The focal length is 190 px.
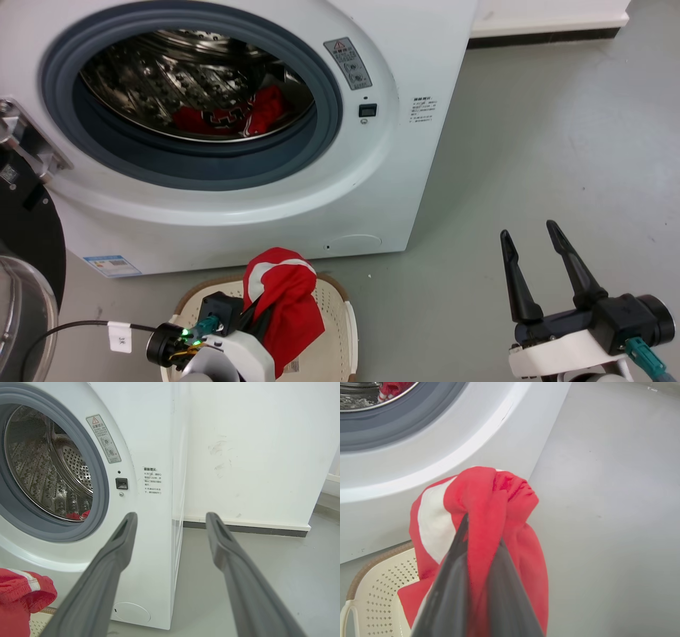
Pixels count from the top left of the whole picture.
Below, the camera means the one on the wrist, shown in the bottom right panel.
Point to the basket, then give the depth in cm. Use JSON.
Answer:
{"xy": [370, 594], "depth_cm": 30.1}

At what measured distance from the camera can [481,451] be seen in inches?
12.20

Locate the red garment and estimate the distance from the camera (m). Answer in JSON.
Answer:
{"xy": [486, 507], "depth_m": 0.093}

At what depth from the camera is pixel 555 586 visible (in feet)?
1.604

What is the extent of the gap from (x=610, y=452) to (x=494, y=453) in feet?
2.211

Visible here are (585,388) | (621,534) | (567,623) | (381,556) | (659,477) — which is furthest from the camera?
(585,388)

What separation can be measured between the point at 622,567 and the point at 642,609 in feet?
0.350

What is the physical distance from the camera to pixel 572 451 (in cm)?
79.2

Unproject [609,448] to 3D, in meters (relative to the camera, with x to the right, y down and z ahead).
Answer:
(0.413, -0.257, 0.839)

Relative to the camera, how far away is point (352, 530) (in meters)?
0.309

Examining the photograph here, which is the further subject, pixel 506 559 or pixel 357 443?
pixel 357 443

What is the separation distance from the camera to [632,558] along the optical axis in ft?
1.863

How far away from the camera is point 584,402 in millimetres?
1027

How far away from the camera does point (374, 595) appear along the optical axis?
1.026 ft

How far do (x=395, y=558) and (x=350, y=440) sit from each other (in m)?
0.214

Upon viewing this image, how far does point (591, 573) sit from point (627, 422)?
0.830 meters

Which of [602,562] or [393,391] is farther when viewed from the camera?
[602,562]

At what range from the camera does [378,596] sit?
32.4 cm

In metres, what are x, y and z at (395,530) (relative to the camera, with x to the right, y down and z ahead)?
(-0.250, 0.046, 0.380)
